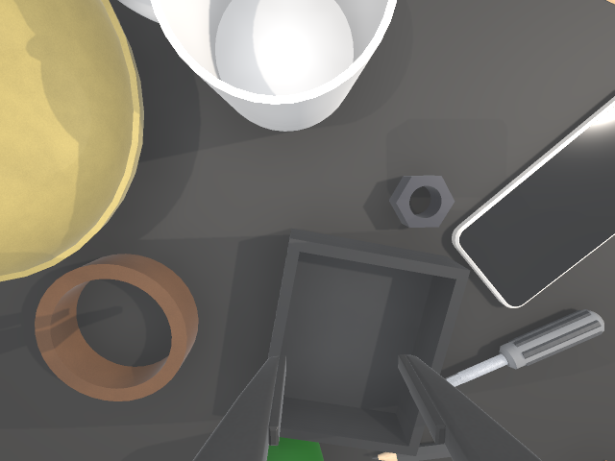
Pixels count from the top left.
What's the camera depth reading for the screwdriver at x=538, y=344? Give it in centimeters. 22.3
I'd like the distance from the camera to the tray at x=359, y=338. Give it in centimeters. 23.3
Distance of the phone at x=546, y=214 from the lens? Give it in centimeters. 21.3
Depth to the nut at x=434, y=207, please. Give it in centimeters. 20.9
So how far away from us is the mug at x=274, y=51 in this picture? Give it in centimeters. 19.5
What distance separates the spot at pixel x=391, y=50 from the camera? Give it in centimeters. 20.0
camera to the spot at pixel x=64, y=398 longer than camera to the spot at pixel x=32, y=245? Return a boolean. True
Is it the spot at pixel x=111, y=272 or the spot at pixel x=189, y=357 that's closer to the camera? spot at pixel x=111, y=272
